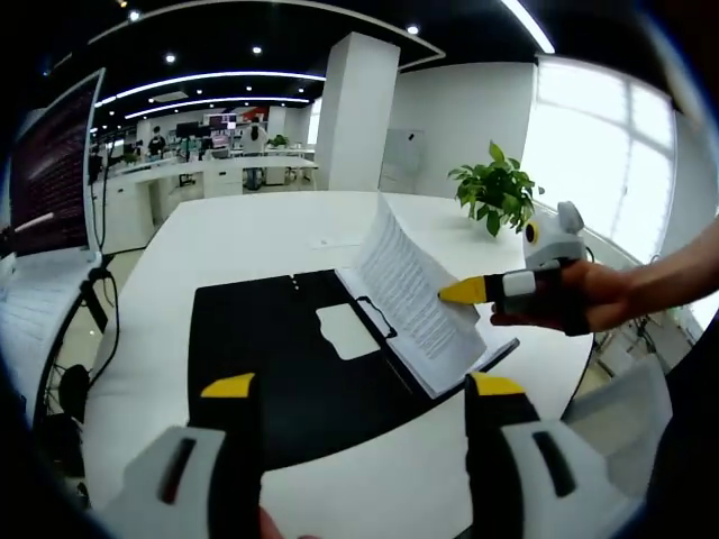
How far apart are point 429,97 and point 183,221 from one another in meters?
3.55

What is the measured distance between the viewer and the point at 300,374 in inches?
10.09

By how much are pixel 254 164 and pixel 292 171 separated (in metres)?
3.11

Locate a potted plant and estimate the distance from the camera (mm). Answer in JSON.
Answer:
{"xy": [494, 191], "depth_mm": 778}

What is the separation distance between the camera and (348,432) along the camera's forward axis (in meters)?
0.20

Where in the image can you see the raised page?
(410,282)

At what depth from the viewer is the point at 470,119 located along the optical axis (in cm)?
228.5

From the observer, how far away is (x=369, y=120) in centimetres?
257.5

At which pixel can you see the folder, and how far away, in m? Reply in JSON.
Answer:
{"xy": [271, 349], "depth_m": 0.280}

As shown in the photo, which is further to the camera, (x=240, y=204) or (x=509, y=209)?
(x=240, y=204)

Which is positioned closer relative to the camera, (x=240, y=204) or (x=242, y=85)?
(x=240, y=204)

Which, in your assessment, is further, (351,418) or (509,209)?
(509,209)

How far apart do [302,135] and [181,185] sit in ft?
13.59

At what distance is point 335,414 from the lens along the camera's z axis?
217mm

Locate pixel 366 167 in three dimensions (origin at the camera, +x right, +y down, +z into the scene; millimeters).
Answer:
(55, -1349, 2944)

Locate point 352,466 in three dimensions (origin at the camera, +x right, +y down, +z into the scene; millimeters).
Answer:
(-10, 187, 167)

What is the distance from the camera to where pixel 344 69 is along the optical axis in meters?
2.06

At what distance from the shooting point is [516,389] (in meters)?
0.08

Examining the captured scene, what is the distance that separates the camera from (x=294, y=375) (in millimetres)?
253

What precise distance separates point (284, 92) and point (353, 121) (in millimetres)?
5060
